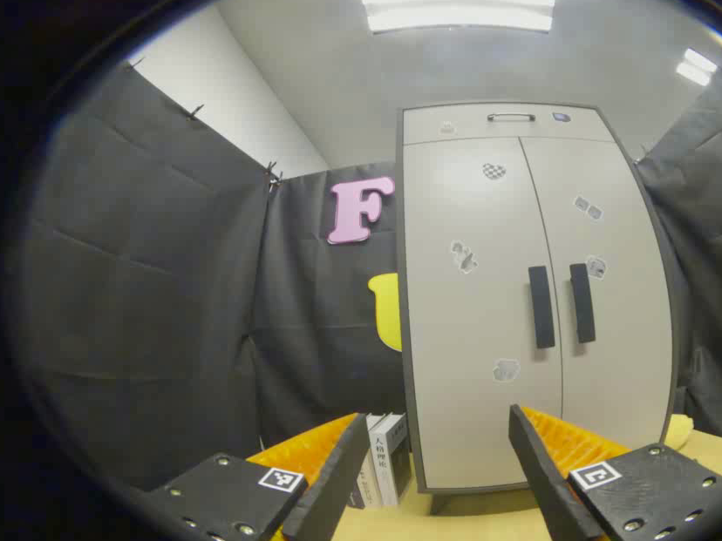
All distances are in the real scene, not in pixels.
How far would I have to move to get from the spot at (411, 314) to the spot at (364, 443) in a straight line?
Answer:
approximately 355 mm
How far would I have to move to get from the spot at (282, 370) to the spot at (366, 341) in a straight line?
Answer:
approximately 394 mm
How far would I have to move to get from the spot at (368, 302) to the spot at (501, 456) in a straight line?
Answer:
approximately 775 mm
Of the spot at (282, 370) and the spot at (411, 314), which one is farther from the camera?
Answer:
the spot at (282, 370)
From this vantage point, how far off is the spot at (581, 367)?
Answer:
approximately 331 mm
